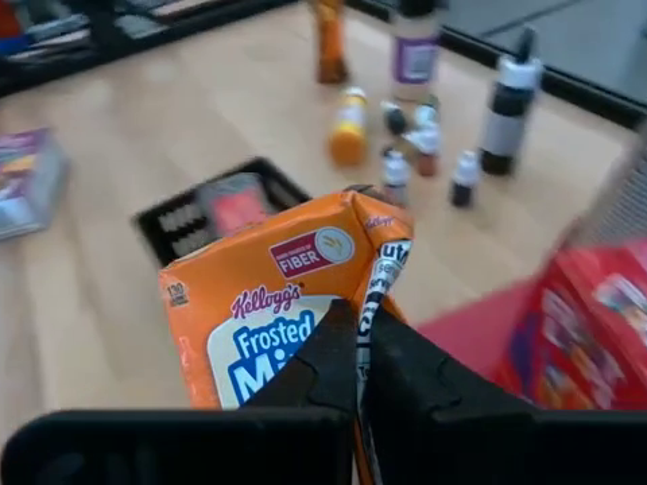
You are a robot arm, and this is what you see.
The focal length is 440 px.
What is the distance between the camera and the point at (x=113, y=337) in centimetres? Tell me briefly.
Roughly 29.9 cm.
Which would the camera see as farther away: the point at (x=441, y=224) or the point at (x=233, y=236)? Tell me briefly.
Farther: the point at (x=441, y=224)
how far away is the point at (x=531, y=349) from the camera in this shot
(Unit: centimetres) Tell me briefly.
18.7 cm from the camera.
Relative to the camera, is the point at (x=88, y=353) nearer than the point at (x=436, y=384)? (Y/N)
N
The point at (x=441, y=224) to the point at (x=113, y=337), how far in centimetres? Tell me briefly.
Around 26.0 cm, point to point.
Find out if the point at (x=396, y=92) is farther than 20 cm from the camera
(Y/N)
Y
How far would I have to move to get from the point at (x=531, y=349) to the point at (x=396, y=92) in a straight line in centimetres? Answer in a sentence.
I get 36.8 cm.
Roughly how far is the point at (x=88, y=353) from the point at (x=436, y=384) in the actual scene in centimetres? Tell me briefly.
~29.2 cm
